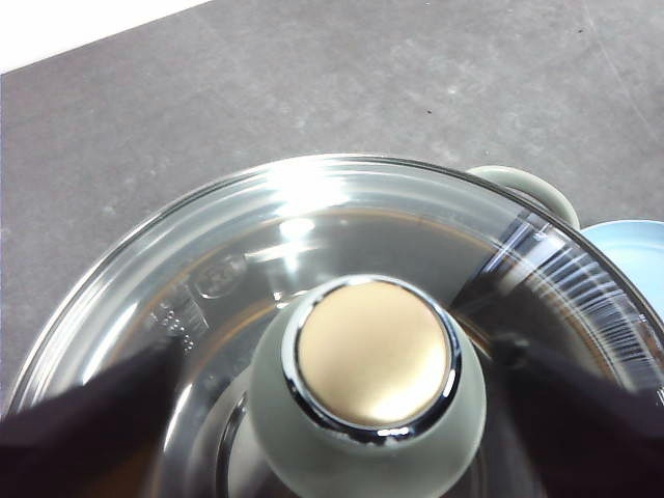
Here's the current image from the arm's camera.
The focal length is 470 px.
Operator: How much is the distance from the knob at (x=371, y=363) to the point at (x=246, y=364)?
[A] 0.230 meters [B] 0.123 meters
Robot: [B] 0.123 meters
Operator: Could you estimate how far the knob at (x=371, y=363) is from the camera?
[A] 0.058 meters [B] 0.116 meters
Robot: [B] 0.116 meters
Operator: Check whether the point at (x=596, y=75) lies at a greater depth than the point at (x=288, y=208).
[A] Yes [B] No
Robot: [A] Yes
Operator: How far does the camera sit from the point at (x=427, y=83)?
[A] 0.218 meters [B] 0.685 meters [C] 0.468 meters [D] 0.320 meters
Robot: [C] 0.468 meters
Operator: How far does the point at (x=413, y=291) sit from the point at (x=125, y=73)?
[A] 0.244 meters [B] 0.458 meters [C] 0.860 meters [D] 0.130 meters
Robot: [B] 0.458 meters
